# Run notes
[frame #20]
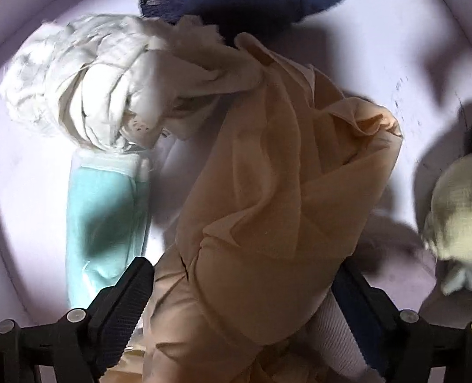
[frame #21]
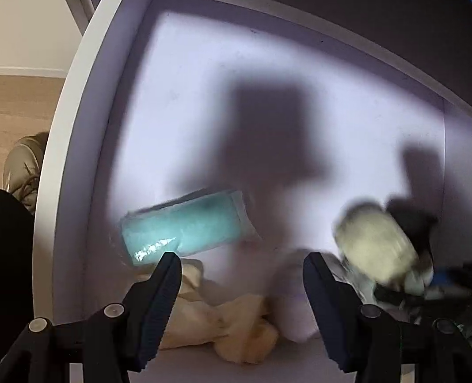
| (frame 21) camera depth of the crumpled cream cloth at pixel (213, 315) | 8.4 in |
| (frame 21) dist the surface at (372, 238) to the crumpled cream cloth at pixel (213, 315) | 6.3 in |
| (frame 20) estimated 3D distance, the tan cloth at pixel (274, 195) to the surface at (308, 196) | 0.5 in |
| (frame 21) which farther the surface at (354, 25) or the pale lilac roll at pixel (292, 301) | the pale lilac roll at pixel (292, 301) |
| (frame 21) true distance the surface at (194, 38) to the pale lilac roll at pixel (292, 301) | 10.8 in |
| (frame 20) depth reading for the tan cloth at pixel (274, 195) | 3.3 in |
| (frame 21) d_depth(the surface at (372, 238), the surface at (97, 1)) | 4.0 in |
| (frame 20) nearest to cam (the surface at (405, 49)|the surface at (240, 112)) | the surface at (240, 112) |
